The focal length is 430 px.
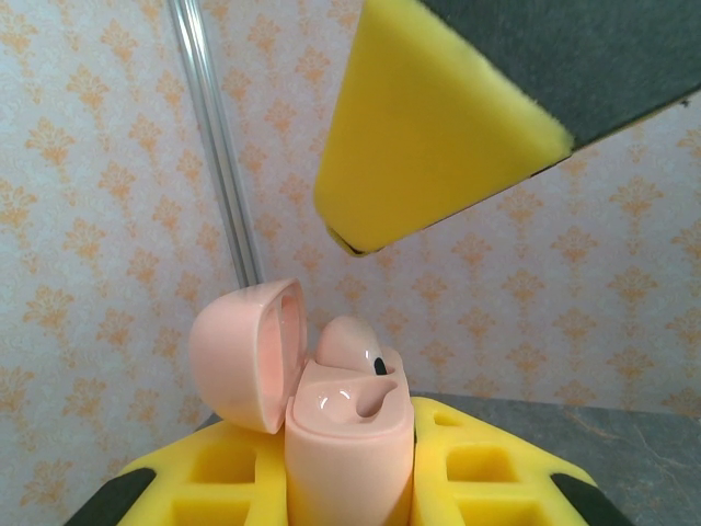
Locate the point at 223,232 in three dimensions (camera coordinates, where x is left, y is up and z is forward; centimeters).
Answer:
(22.0, 5.7, 78.3)

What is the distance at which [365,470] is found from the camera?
0.217 feet

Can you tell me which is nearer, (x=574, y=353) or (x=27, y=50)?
(x=27, y=50)

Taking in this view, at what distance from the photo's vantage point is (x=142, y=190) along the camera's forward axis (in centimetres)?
62.5

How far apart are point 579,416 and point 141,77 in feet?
2.587

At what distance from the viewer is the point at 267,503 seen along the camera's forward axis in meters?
0.064

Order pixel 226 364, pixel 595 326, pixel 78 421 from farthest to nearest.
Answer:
pixel 595 326, pixel 78 421, pixel 226 364

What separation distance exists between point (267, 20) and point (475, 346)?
614mm

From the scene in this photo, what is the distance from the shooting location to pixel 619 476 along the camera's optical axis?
487 mm

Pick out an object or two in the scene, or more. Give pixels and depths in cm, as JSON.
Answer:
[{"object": "pink charging case", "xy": [351, 450], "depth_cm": 6.6}]

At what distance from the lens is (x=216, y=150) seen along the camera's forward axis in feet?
2.418

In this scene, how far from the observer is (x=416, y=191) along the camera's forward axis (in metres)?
0.067

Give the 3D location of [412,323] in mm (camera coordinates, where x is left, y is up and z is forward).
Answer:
(-115, -102, 740)

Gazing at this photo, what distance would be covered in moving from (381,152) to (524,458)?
0.056 metres

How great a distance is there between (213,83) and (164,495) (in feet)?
2.494

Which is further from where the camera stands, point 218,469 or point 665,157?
point 665,157

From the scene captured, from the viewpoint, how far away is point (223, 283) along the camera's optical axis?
2.559ft

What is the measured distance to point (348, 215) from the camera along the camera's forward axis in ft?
0.258
